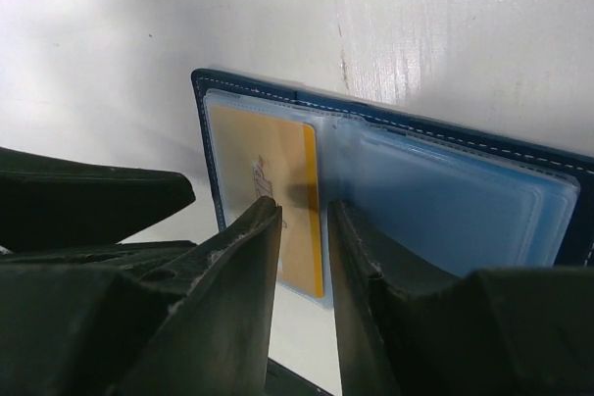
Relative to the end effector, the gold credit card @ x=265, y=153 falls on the left.
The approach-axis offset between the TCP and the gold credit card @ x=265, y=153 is 2.3 centimeters.
